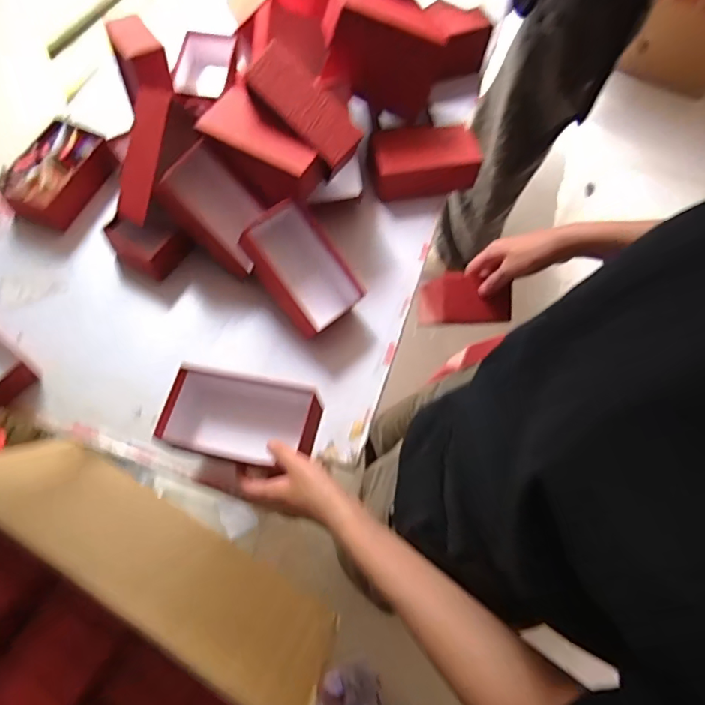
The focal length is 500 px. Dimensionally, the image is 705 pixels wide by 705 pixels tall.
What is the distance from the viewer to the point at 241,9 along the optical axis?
0.860m

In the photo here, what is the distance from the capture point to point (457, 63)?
93.5cm

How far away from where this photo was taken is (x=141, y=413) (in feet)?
2.035

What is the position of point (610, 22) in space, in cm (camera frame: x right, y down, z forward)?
(46.7, -59.9, 97.6)

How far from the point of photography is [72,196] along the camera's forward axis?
0.719 meters

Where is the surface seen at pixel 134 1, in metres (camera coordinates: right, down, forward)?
(-0.909, -1.451, 2.107)

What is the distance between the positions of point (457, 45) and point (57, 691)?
1.315 metres

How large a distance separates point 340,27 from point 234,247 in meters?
0.356

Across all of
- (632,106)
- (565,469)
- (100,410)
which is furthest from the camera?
(632,106)

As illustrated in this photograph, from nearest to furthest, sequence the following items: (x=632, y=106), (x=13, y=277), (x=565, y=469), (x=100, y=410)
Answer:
(x=565, y=469), (x=100, y=410), (x=13, y=277), (x=632, y=106)

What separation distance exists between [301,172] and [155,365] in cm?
31.3

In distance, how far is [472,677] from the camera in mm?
335

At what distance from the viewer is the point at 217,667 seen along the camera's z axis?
0.666 m

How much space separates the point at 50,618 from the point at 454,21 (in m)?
1.280

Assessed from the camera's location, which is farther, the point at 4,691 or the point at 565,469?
the point at 4,691

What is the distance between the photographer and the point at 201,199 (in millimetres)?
657

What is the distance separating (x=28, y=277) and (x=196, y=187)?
276mm

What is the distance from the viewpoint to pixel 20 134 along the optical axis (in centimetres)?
180.1

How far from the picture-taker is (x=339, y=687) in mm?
1008

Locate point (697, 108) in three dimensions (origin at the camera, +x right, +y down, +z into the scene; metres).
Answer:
(1.507, -1.064, 2.354)

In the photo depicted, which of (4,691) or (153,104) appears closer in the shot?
(153,104)

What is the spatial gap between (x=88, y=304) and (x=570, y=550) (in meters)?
0.638
